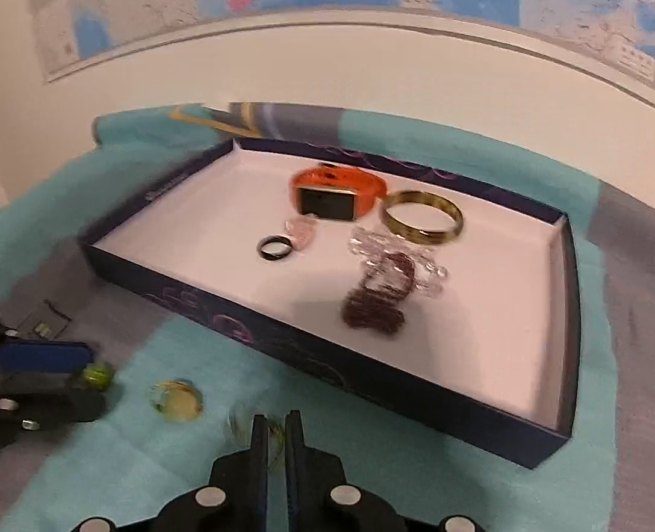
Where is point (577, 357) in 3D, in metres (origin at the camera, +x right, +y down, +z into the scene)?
(0.115, 0.034, 0.136)

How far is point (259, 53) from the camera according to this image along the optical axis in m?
0.364

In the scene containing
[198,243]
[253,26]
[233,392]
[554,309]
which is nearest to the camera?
[233,392]

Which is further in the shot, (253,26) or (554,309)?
(253,26)

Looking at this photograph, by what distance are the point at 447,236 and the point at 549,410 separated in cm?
13.3

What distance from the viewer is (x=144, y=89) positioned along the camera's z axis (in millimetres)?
457

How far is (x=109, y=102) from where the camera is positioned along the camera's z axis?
1.640 feet

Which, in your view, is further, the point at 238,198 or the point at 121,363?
the point at 238,198

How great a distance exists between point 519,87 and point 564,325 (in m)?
0.221

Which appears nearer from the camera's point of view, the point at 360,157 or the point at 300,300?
the point at 300,300

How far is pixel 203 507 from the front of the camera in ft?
0.201

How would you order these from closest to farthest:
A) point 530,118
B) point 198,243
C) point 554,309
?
point 554,309
point 198,243
point 530,118

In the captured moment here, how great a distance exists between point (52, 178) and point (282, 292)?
1.460ft

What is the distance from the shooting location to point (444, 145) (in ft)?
1.053

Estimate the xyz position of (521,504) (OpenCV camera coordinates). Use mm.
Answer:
(85, 91, 114)

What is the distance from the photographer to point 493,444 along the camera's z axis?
0.128 m

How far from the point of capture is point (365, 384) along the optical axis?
0.146 m

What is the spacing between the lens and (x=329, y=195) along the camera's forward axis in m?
0.253

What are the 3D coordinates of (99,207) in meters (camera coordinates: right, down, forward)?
(-0.221, -0.068, 0.314)

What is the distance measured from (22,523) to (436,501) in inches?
7.34

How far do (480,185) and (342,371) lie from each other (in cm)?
18.8

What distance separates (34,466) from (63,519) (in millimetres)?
36

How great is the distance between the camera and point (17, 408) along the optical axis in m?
0.102
